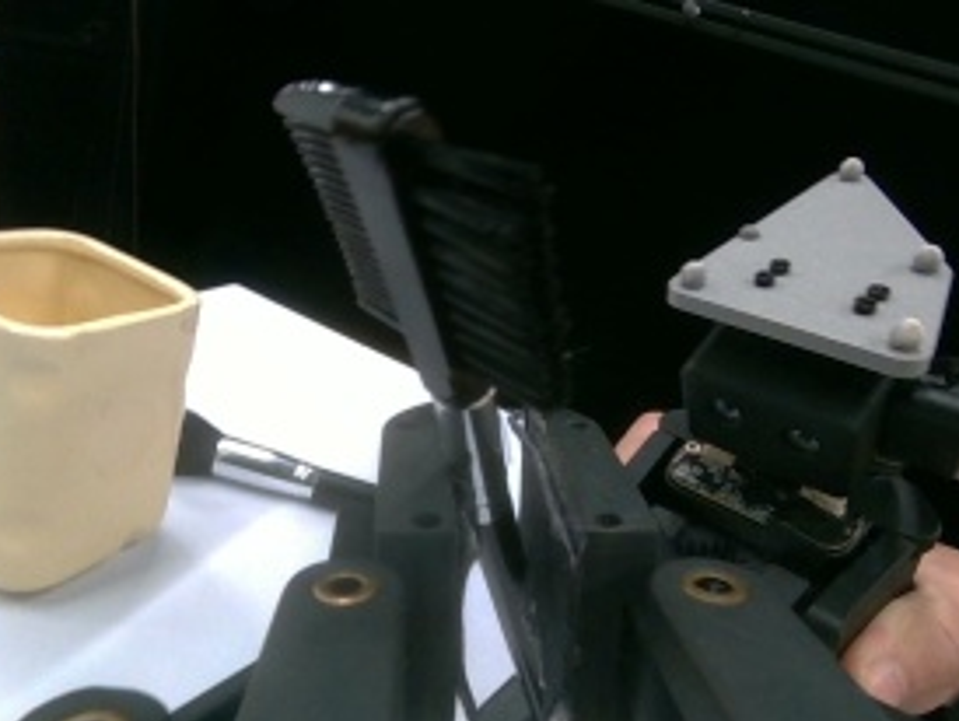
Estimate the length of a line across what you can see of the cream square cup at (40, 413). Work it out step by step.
Real size ~ 13.5 cm
Opposite edges: (40, 232), (40, 589)
Size in the image = 589 - 232 = 357 px
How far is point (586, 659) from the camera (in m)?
0.075
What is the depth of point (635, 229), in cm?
101.5
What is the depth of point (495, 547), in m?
0.088
